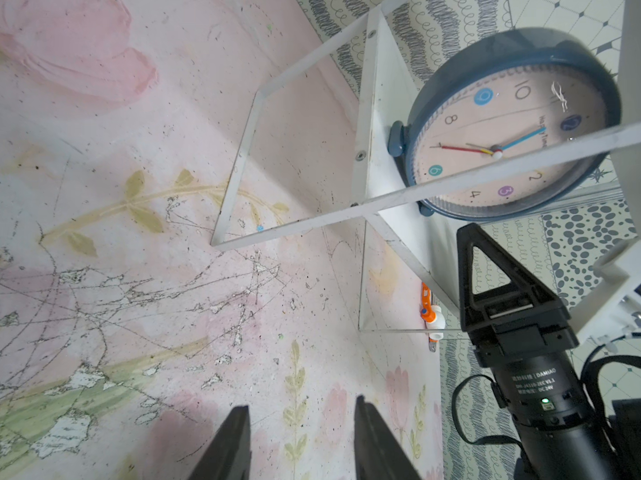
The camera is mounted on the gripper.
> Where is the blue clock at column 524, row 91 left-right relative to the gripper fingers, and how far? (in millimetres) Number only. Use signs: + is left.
-129
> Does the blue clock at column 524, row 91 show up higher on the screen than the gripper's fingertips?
yes
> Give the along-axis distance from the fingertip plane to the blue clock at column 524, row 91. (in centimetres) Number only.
13.4
